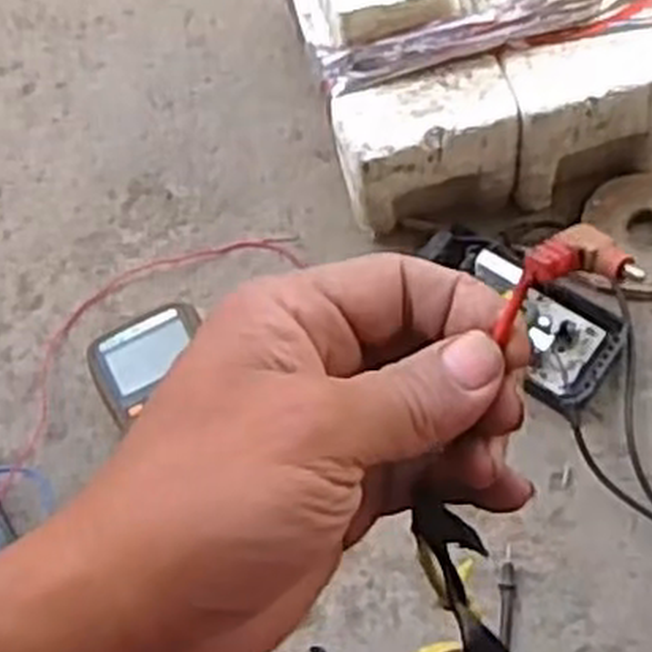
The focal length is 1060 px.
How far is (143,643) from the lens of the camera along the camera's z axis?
235mm

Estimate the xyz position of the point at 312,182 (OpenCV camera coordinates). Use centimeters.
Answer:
(-1.1, -12.0, 87.9)

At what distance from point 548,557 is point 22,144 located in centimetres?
55.3

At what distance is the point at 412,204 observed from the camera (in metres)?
0.820

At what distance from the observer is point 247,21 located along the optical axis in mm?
962

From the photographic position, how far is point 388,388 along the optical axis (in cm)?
25.6

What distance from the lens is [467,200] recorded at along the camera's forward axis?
835 mm

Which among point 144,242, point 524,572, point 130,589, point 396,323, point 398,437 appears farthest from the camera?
point 144,242

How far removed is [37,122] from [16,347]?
8.39 inches

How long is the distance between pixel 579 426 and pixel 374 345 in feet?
1.701

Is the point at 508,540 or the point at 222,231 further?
the point at 222,231

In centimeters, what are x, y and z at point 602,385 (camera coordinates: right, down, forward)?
(20.5, 4.4, 77.9)

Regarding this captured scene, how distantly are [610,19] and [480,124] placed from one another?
130mm

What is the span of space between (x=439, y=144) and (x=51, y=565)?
22.39 inches

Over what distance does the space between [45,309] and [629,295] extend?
457 millimetres

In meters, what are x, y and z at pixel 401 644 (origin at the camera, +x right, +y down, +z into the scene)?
(0.050, 0.212, 0.711)

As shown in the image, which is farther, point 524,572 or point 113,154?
point 113,154

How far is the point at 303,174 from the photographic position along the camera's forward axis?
2.897ft

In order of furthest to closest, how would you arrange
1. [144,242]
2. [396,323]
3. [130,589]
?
[144,242] > [396,323] > [130,589]

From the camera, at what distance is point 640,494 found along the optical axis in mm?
743

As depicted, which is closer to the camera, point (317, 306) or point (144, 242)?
point (317, 306)

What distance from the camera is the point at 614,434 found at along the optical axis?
76.7cm

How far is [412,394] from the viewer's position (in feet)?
0.857
